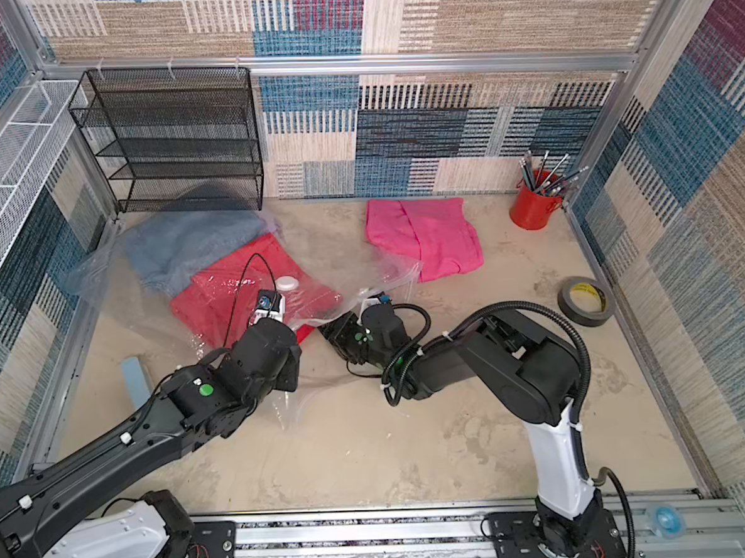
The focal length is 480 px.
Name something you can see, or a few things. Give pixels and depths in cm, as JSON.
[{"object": "blue tape dispenser", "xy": [670, 521], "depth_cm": 77.1}, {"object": "red pen holder cup", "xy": [539, 194], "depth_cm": 107.3}, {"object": "black mesh shelf rack", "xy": [163, 138], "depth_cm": 111.5}, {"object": "grey tape roll", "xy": [585, 295], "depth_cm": 103.4}, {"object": "blue denim jeans", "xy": [168, 248], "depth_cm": 105.0}]
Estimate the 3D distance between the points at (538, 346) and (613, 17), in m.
0.718
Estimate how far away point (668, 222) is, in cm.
91.6
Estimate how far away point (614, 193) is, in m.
1.073
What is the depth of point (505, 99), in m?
1.061
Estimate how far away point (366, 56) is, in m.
0.967
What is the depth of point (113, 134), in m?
1.068
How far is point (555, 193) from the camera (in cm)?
104.9
